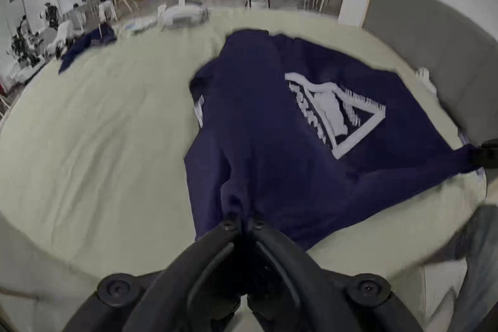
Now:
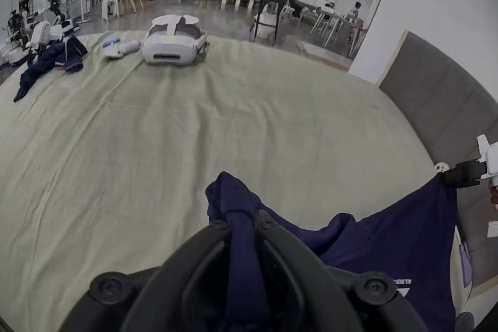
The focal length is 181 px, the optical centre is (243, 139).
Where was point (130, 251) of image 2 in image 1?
[176, 91]
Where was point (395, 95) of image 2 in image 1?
[375, 30]
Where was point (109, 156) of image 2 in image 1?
[158, 63]
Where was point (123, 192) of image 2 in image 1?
[170, 72]
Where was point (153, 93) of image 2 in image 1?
[179, 37]
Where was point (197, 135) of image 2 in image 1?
[212, 47]
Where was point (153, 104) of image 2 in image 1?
[181, 41]
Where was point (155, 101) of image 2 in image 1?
[182, 40]
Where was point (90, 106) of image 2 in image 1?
[135, 51]
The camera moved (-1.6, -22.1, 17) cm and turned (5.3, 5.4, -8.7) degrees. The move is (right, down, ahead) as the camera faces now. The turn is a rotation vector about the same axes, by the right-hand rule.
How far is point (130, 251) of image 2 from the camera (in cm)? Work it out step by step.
In image 1: (176, 91)
Lens distortion: too large to triangulate
Depth by eye ~ 16.2 cm
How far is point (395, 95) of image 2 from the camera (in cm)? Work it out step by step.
In image 1: (375, 30)
Lens distortion: too large to triangulate
Depth by eye ~ 69.3 cm
